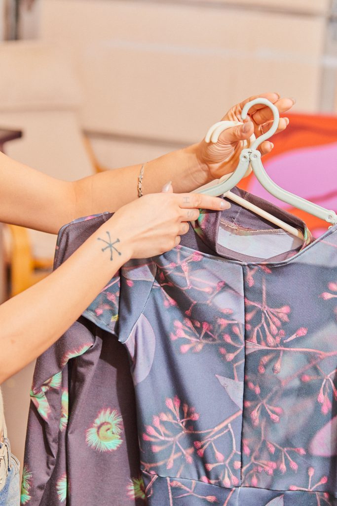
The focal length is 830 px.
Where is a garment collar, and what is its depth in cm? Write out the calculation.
Position in the image: (247, 225)
Edges: (190, 224), (310, 231)
Size in pixels = √((310 − 190)² + (231 − 224)²) = 120 px
Real size ≈ 17.0 cm
Distance = focal length × real size ÷ size in pixels = 830 × 17.0 ÷ 120 = 117.6 cm
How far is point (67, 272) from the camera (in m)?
1.041
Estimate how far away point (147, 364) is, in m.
1.145
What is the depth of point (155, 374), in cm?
115.4
